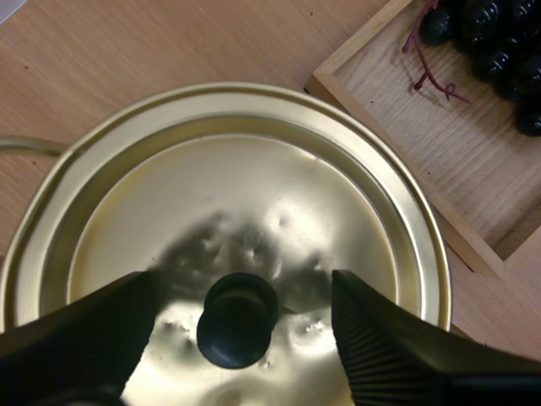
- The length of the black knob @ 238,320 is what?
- 0.033 m
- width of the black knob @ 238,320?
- 0.022 m
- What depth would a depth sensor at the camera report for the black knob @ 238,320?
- 0.100 m
